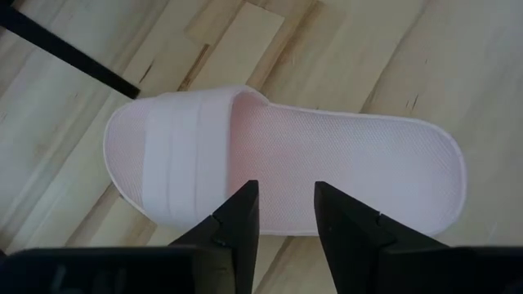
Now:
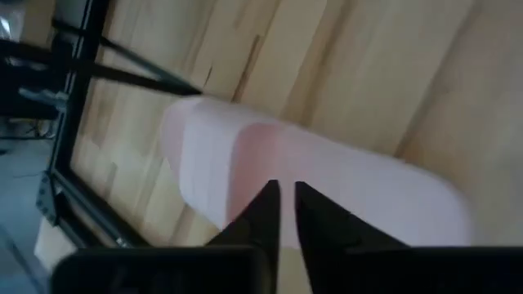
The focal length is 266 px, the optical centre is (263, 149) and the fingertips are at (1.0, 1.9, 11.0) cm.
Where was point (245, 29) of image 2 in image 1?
[195, 37]
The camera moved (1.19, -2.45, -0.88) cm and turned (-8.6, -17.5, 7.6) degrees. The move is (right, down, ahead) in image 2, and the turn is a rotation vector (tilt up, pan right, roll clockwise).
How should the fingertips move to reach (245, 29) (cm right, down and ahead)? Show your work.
Match in image 1: (195, 37)
Lens distortion: small
Without the rotation = (195, 37) rotated by (8.6, 17.5, -7.6) degrees = (258, -3)
Parallax in y = -3 − 29 = -32 px
Pixels from centre = -3 − 149 = -152 px
Depth = (focal length × move down − pixels from centre × move ahead) ÷ parallax = (266 × (-2.45) − (-152) × (-0.88)) ÷ (-32) = (-651.7 − 133.76) ÷ (-32) = -785.46 ÷ (-32) = 24.5 cm
Right of the camera = (x − centre x) × depth ÷ focal length = (245 − 263) × 24.5 ÷ 266 = -1.7 cm
Down from the camera = (y − centre y) × depth ÷ focal length = (29 − 149) × 24.5 ÷ 266 = -11.1 cm
From the fingertips = (right, down, depth) − fingertips = (-1.7, -11.1, 24.5) − (1.0, 1.9, 11.0) = (-2.7, -13.0, 13.5) cm
Would the fingertips close on that exact spot? no
